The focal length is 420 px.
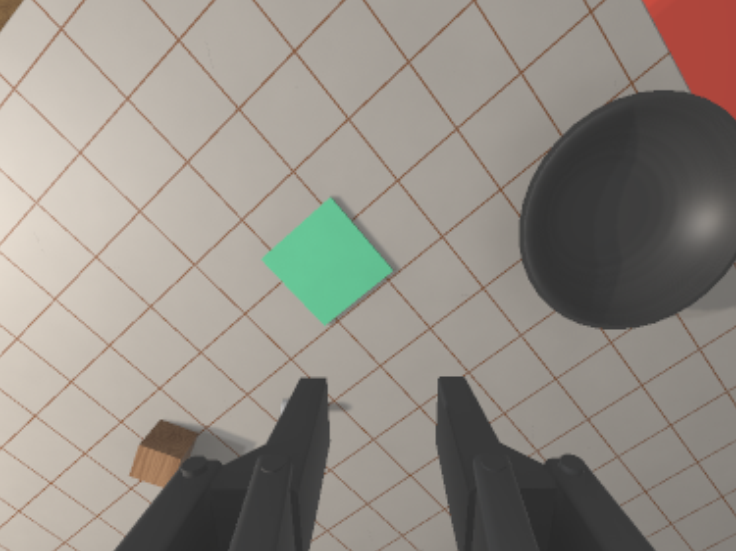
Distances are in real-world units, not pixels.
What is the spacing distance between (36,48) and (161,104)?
0.250 ft

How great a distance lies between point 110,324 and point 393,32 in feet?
0.92

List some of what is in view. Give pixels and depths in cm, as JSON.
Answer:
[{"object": "bowl", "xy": [638, 210], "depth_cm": 27.8}, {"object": "tile", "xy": [326, 261], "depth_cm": 29.5}, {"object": "cube", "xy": [161, 453], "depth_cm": 30.8}]

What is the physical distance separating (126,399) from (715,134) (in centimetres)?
44.0

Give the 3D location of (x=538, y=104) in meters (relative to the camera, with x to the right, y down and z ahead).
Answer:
(0.107, -0.105, 0.268)

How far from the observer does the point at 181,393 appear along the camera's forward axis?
0.33m

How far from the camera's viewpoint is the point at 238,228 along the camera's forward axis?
11.59 inches

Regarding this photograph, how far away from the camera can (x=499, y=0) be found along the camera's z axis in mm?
255

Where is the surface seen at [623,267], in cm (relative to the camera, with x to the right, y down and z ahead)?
(17.7, -0.4, 28.6)

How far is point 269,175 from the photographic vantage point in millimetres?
285

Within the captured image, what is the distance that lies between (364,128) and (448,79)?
59 millimetres

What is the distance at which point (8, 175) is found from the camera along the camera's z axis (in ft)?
0.95

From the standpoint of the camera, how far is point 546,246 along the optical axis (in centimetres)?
28.1

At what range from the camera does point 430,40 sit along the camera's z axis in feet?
0.86

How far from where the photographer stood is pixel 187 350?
32.0cm
